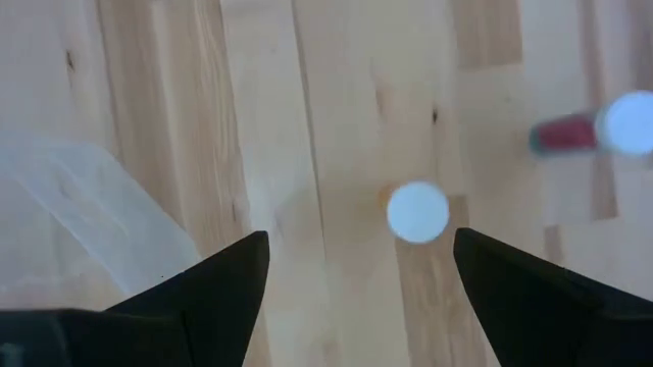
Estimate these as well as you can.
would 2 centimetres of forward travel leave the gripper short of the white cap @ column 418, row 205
yes

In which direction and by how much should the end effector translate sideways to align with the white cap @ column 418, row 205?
2.7 centimetres right

